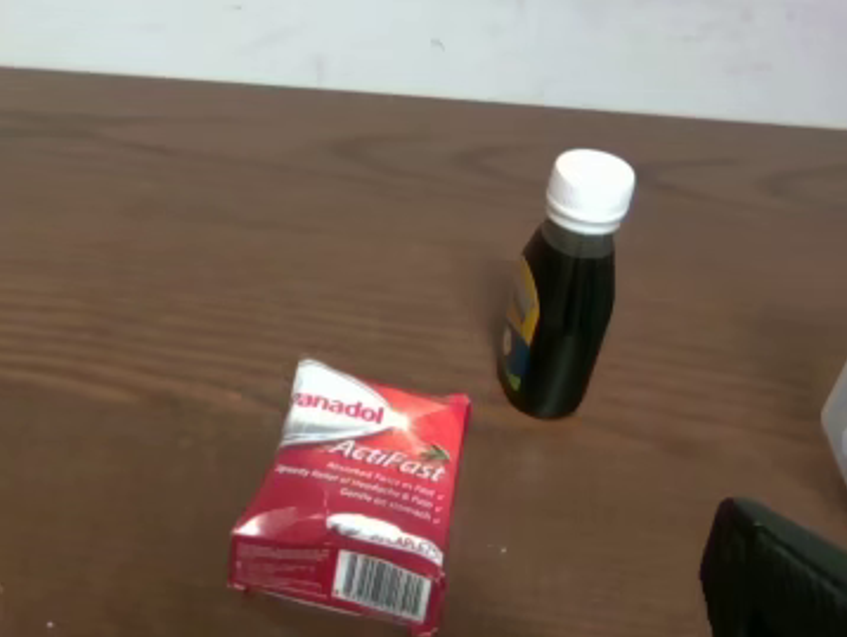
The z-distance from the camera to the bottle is 29cm.
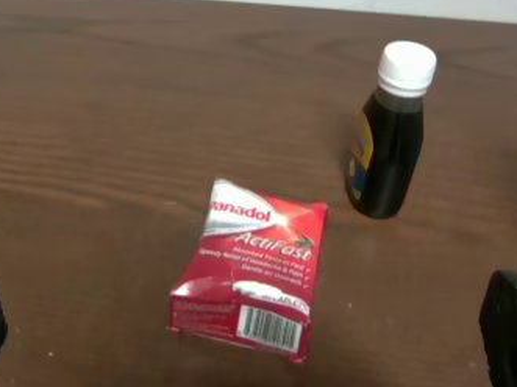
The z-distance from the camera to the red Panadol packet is 24cm.
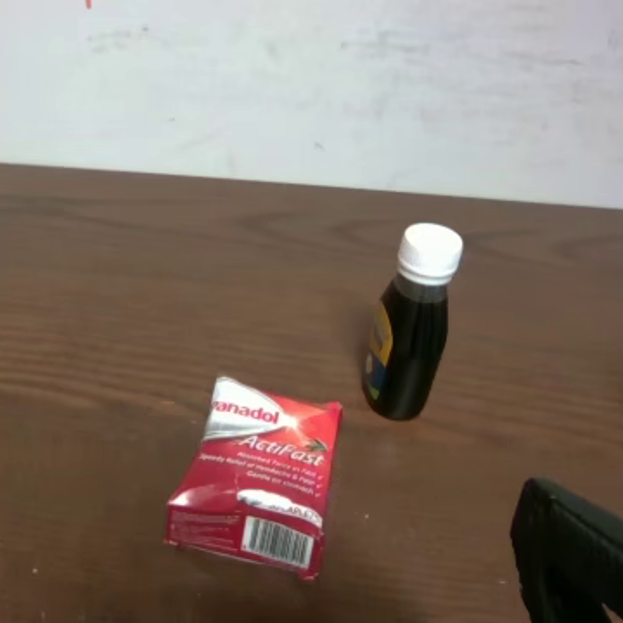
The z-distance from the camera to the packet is 24cm.
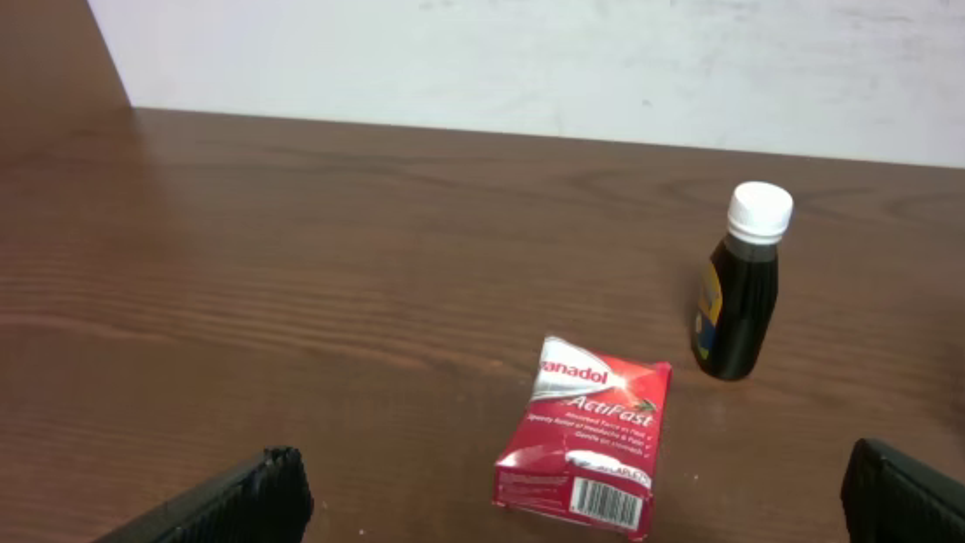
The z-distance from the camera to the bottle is 29cm.
